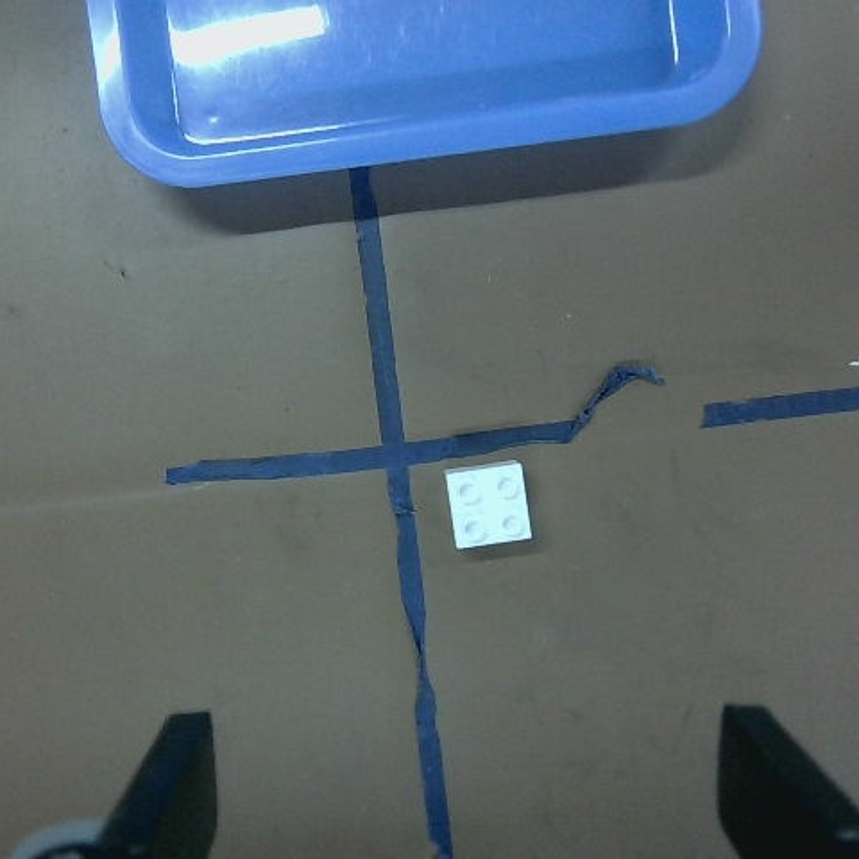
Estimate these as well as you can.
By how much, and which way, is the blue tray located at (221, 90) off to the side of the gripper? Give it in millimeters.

92 mm left

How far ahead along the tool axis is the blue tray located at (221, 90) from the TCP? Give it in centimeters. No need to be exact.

roughly 22 cm

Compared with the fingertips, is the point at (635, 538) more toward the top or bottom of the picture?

top

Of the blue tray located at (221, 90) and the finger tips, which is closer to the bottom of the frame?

the finger tips

